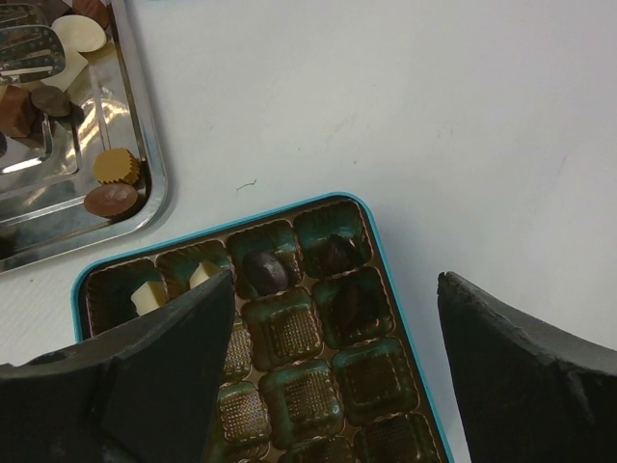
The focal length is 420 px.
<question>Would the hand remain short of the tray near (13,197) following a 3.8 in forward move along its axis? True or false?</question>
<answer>True.</answer>
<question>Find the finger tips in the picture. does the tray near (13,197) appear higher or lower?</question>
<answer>Higher.</answer>
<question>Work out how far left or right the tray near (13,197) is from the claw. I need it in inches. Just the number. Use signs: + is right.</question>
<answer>-9.8</answer>
